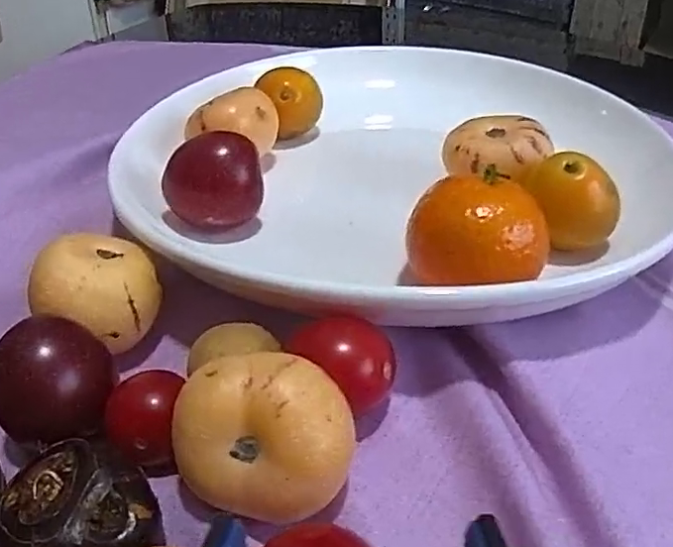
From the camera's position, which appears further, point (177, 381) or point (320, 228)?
point (320, 228)

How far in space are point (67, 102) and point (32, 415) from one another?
39.0 cm

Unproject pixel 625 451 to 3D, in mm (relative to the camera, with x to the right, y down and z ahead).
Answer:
(84, 49, 156)

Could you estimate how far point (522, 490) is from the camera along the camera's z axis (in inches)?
5.64

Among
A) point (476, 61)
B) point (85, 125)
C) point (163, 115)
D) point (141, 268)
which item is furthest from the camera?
point (85, 125)

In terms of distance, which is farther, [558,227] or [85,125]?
[85,125]

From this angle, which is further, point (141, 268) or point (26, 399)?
point (141, 268)

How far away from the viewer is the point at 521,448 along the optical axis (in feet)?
0.53

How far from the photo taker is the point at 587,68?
1267 millimetres

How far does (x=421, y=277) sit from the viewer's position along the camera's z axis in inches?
7.76

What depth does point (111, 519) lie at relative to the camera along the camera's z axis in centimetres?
12.7

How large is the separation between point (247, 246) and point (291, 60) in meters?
0.17

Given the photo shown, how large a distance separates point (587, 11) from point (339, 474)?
1362 mm

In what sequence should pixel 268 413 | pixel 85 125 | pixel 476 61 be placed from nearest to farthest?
pixel 268 413 < pixel 476 61 < pixel 85 125

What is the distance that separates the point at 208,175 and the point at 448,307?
0.11 m

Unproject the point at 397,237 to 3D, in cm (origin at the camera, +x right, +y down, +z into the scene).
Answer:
(2.4, -1.5, 24.0)

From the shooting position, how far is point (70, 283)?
7.12 inches

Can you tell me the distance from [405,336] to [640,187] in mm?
139

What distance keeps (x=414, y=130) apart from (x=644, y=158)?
126 mm

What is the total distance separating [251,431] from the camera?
0.14 m

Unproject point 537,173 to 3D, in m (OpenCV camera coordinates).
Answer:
(0.074, -0.039, 0.217)

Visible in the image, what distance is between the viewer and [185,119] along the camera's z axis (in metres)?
0.31

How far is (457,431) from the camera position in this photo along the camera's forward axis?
169mm
